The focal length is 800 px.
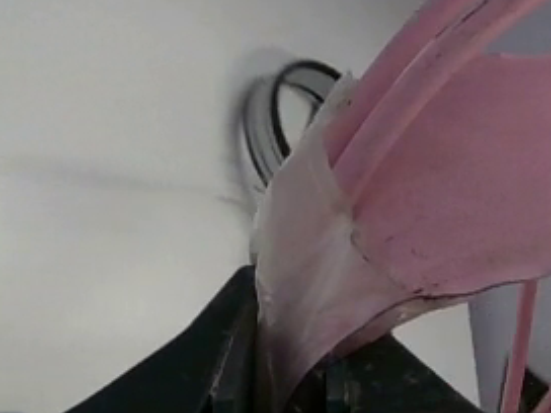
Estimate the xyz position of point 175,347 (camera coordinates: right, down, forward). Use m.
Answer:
(-0.013, 0.018, 0.105)

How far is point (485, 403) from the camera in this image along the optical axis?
86.1cm

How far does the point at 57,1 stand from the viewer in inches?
19.10

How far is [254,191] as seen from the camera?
60.3 cm

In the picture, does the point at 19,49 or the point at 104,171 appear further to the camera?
the point at 104,171

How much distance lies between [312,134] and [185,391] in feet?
0.151

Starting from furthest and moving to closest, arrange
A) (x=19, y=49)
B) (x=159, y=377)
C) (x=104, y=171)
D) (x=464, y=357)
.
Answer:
(x=464, y=357) → (x=104, y=171) → (x=19, y=49) → (x=159, y=377)

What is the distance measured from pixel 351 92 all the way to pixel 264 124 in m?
0.468

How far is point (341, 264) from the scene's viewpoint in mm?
104

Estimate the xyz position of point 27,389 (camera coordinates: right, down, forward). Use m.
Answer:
(-0.129, 0.096, 0.423)

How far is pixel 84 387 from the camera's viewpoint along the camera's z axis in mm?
453

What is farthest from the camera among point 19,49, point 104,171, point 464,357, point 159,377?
point 464,357

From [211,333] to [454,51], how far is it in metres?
0.054

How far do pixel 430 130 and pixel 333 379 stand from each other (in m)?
0.040

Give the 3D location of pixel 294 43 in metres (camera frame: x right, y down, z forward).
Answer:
(0.017, -0.141, 0.684)

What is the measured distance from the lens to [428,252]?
101mm

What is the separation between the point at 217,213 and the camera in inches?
22.35

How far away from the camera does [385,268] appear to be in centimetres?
10.1

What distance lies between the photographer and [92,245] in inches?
18.63

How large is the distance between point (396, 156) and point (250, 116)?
0.491 m

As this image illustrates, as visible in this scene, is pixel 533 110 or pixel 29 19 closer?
pixel 533 110

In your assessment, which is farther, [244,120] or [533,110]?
[244,120]
